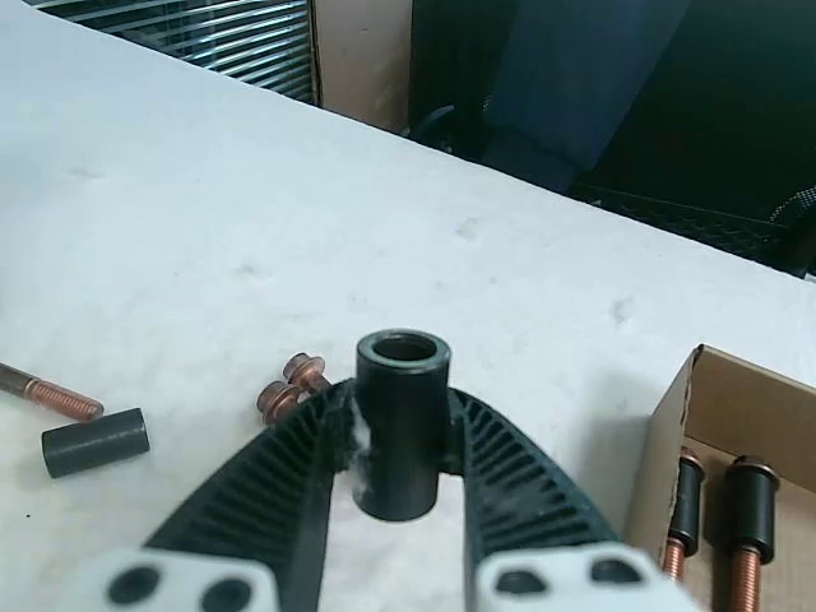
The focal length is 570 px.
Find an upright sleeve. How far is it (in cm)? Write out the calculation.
Position in the image: (403, 435)
Endpoints: (393, 520), (407, 329)
Span in the image = sqrt((407 - 393)^2 + (520 - 329)^2) = 192 px
True span ≈ 4.3 cm
Depth = focal length * true span / span in the image = 570 * 4.3 / 192 = 12.8 cm
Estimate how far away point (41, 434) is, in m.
0.23
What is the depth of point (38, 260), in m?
0.30
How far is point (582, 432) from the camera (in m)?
0.27
